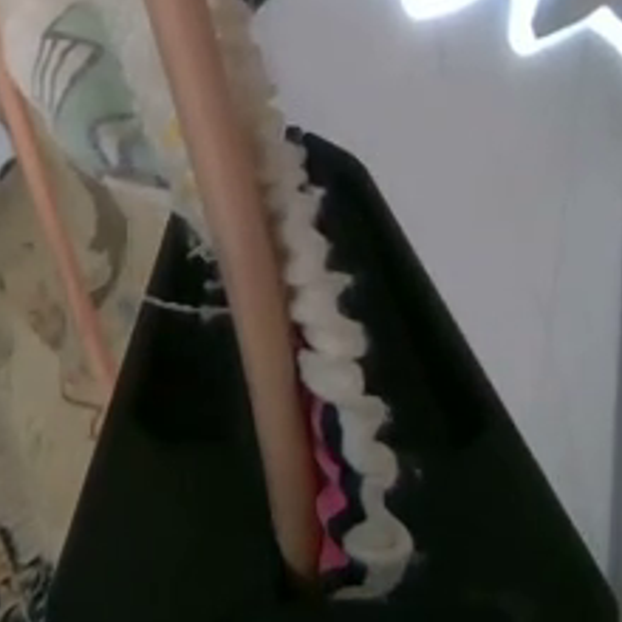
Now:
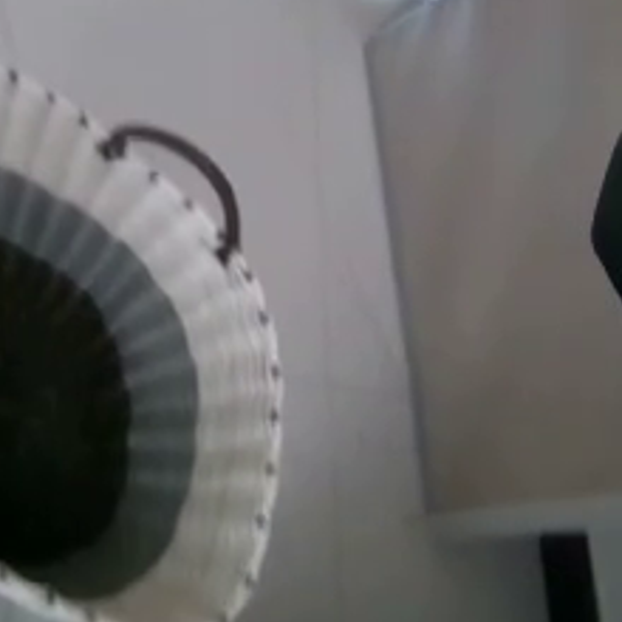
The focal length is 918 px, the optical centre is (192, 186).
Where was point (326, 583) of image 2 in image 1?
out of view
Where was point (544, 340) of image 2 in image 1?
out of view
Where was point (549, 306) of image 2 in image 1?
out of view
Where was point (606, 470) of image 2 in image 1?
out of view
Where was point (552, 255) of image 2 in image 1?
out of view
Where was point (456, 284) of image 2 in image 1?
out of view
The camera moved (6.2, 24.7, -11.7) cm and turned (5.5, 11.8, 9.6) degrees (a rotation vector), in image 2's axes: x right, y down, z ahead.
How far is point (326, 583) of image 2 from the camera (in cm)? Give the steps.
In image 1: out of view, so can't triangulate
Estimated depth ~ 119.6 cm
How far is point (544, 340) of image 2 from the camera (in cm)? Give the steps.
In image 1: out of view, so can't triangulate
Estimated depth ~ 120.4 cm
